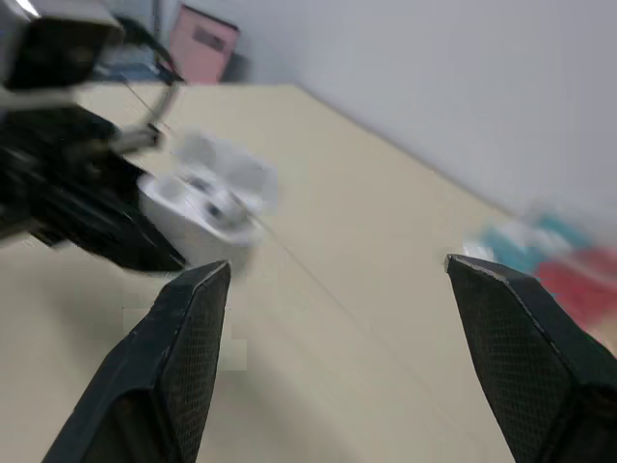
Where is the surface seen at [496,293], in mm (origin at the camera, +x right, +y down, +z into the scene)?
(38, 12, 77)

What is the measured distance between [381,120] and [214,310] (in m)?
0.752

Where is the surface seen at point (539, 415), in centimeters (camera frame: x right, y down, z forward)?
(3.9, 3.1, 6.4)

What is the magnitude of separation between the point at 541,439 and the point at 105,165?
187mm

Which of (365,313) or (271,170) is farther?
(365,313)

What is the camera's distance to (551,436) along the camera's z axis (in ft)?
0.201

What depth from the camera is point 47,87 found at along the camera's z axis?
15.9 centimetres

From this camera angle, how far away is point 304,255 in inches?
15.89

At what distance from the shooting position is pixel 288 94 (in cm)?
84.3

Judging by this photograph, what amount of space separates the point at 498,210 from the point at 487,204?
0.022m

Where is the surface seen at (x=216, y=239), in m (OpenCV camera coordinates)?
(-0.035, 0.002, 0.143)

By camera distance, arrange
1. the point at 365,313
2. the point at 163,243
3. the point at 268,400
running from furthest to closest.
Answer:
1. the point at 365,313
2. the point at 268,400
3. the point at 163,243

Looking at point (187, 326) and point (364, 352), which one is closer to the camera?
point (187, 326)

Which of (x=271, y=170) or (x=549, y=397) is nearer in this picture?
(x=549, y=397)

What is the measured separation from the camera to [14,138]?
15.6cm

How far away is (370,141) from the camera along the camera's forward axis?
741 mm

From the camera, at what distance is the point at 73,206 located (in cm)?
15.2

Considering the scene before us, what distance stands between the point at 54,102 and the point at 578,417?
0.697ft

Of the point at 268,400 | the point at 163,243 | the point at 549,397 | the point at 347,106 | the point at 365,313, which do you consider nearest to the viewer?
the point at 549,397

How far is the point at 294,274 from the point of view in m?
0.375

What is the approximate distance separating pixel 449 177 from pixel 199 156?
2.073ft

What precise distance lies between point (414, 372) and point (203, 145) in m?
0.252

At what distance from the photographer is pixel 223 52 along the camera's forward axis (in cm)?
95.5
